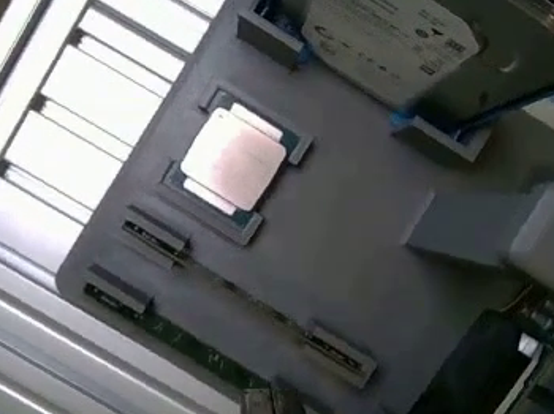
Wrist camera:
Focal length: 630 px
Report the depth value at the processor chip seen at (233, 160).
approximately 307mm

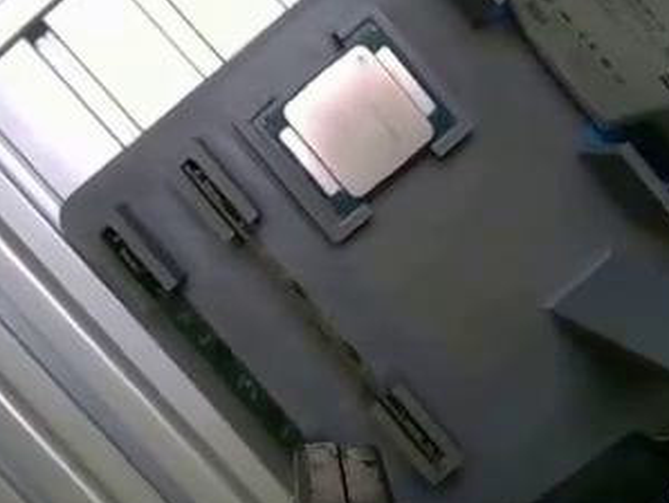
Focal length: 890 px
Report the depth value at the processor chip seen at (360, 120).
approximately 307mm

